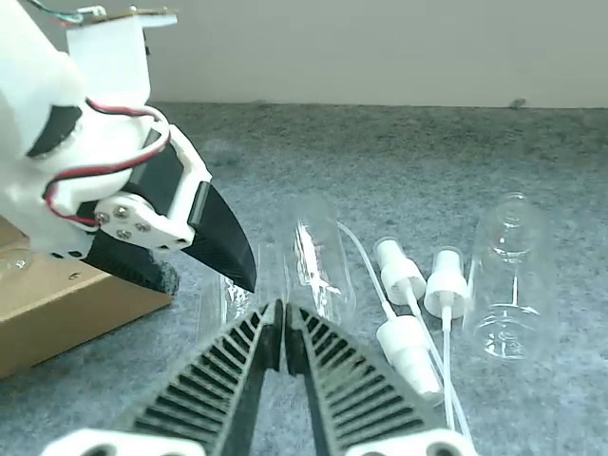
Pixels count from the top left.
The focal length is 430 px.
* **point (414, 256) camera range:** 11.0 inches.
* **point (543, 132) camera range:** 14.4 inches.
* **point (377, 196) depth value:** 13.1 inches.
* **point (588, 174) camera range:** 12.5 inches.
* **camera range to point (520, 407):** 7.8 inches.
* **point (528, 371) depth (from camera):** 8.2 inches.
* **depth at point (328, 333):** 4.3 inches.
